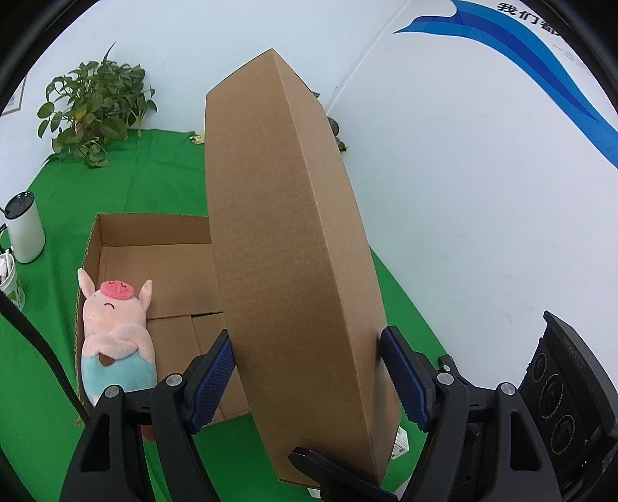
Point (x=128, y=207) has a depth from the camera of 42.5 cm.
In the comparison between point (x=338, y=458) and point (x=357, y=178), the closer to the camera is point (x=338, y=458).
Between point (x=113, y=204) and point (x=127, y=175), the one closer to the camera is point (x=113, y=204).
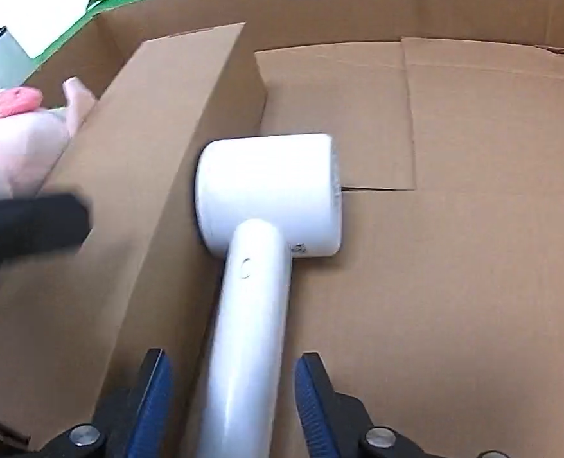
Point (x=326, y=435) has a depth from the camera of 8.3 cm.
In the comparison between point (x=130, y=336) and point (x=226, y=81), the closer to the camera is point (x=130, y=336).
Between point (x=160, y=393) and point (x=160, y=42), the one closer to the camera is point (x=160, y=393).
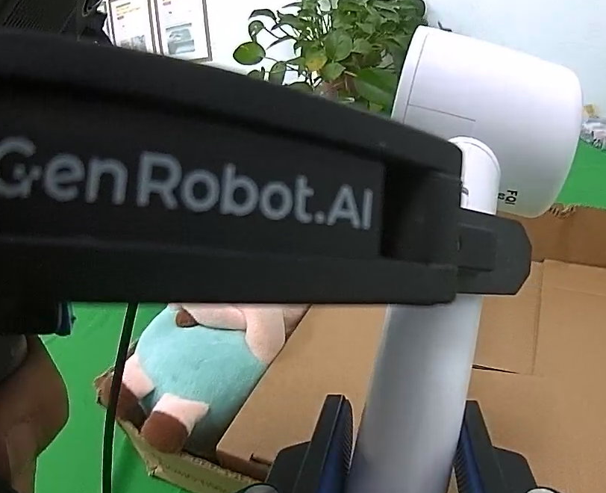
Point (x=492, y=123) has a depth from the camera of 12.2 cm.
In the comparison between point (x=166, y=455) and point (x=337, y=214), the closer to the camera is point (x=337, y=214).
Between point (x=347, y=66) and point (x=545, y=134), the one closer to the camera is point (x=545, y=134).
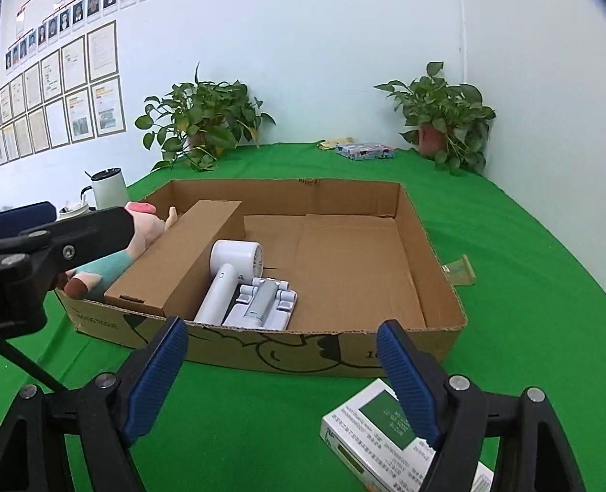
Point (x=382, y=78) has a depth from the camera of 105.3 cm.
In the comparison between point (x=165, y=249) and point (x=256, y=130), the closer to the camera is point (x=165, y=249).
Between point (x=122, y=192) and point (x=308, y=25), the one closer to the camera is point (x=122, y=192).
